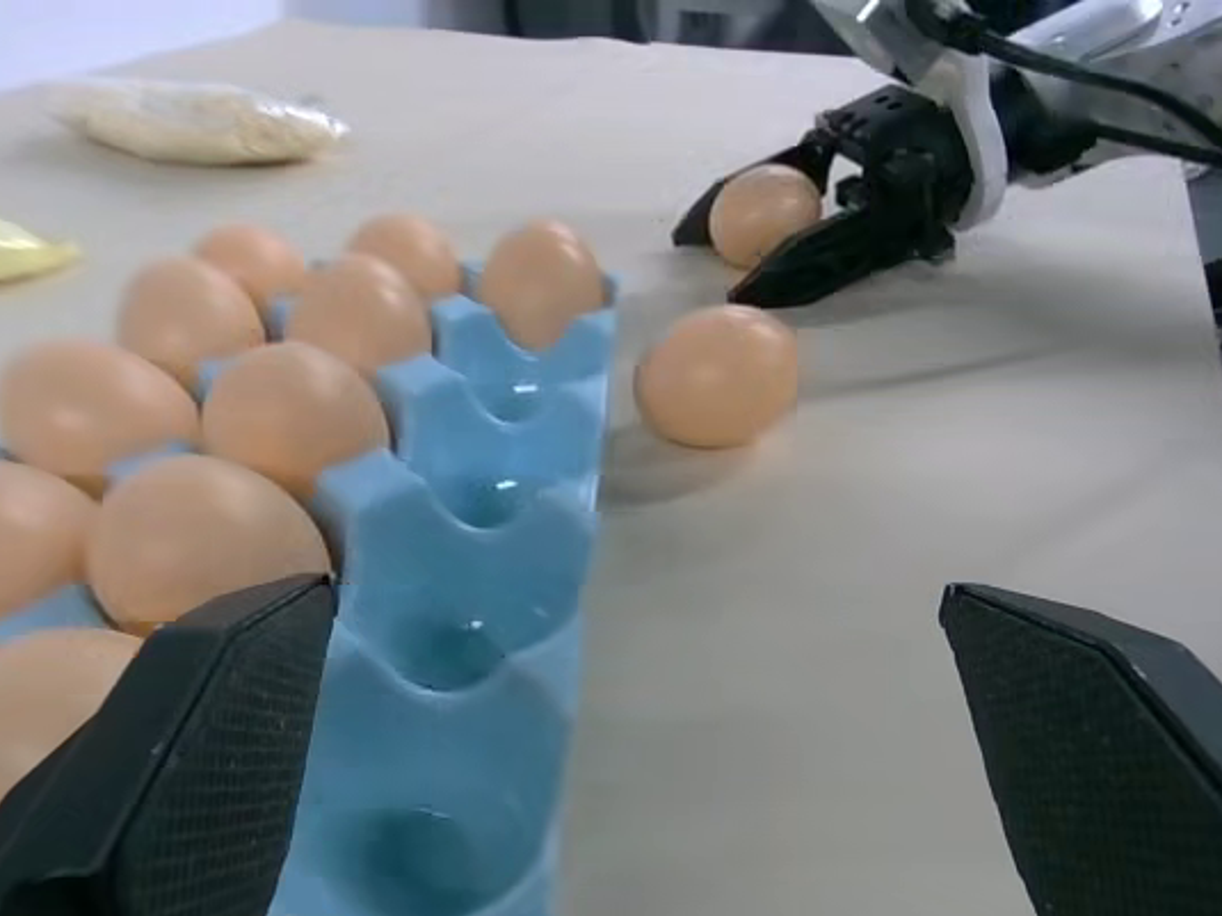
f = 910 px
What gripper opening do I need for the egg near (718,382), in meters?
0.05 meters

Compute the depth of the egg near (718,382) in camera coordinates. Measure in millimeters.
262 millimeters

